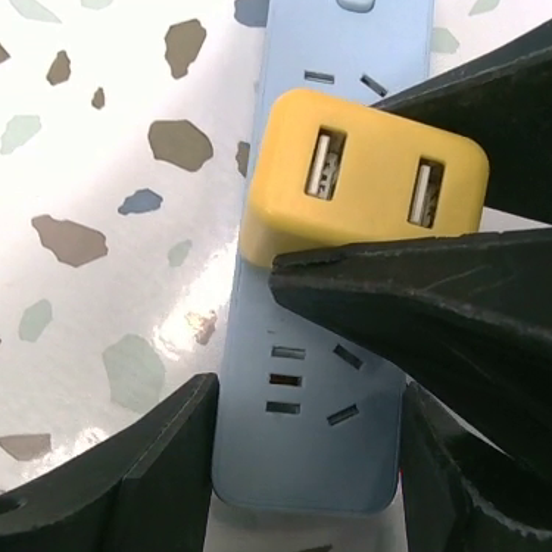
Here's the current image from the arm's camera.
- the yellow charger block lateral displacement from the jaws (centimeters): 1.0 right
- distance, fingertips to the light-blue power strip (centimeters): 1.3
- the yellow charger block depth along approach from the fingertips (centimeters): 1.0
